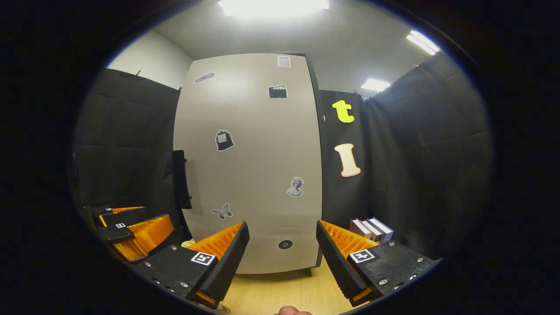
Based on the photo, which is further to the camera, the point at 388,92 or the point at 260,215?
the point at 388,92

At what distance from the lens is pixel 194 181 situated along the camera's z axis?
29.1 cm

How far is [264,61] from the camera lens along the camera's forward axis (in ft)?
1.01

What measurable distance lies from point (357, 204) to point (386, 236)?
23.54 inches

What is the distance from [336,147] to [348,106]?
0.56m

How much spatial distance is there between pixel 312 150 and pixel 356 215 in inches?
33.61

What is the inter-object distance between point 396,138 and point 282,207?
1.01 m

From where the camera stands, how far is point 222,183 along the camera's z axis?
30.3cm

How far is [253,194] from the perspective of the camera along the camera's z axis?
1.028ft

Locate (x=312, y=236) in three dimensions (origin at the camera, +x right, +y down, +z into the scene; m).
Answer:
(0.088, 0.237, 0.332)

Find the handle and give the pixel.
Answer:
(180, 179)

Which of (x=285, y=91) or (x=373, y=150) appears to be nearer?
(x=285, y=91)

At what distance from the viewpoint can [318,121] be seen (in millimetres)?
327

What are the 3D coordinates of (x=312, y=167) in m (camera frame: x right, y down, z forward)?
(0.075, 0.019, 0.328)

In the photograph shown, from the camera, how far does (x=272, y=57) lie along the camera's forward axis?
312mm

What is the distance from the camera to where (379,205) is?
80.1 cm

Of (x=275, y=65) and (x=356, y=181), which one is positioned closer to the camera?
(x=275, y=65)

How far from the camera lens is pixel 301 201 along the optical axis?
1.073ft
